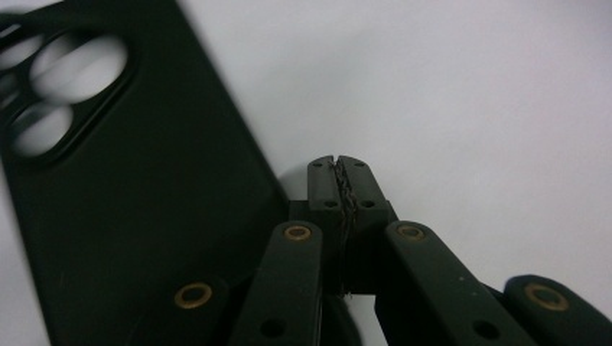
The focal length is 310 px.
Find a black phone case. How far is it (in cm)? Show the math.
Location: (149, 201)
Edge pixels: (12, 194), (247, 129)
Size in pixels = √((247 - 12)² + (194 - 129)²) = 244 px
Actual size ≈ 7.1 cm
Distance from the camera = focal length · actual size / size in pixels = 310 · 7.1 / 244 = 9.0 cm
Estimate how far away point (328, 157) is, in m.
0.100
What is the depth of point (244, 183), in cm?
9.7
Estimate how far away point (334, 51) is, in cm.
12.9
